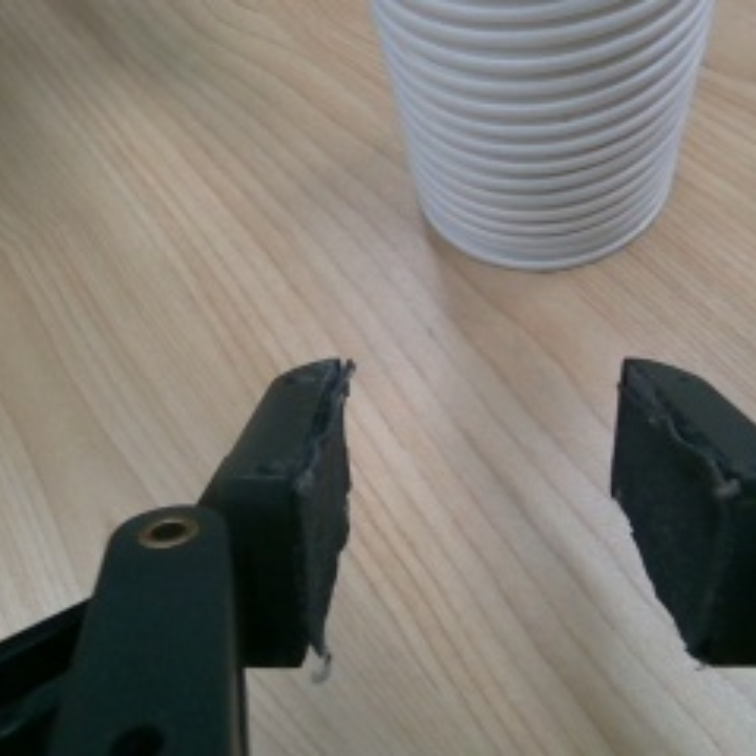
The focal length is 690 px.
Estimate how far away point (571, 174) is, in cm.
15.0
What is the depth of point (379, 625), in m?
0.15
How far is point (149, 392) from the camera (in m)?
0.19
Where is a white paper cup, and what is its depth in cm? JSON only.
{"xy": [543, 86], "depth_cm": 12.9}
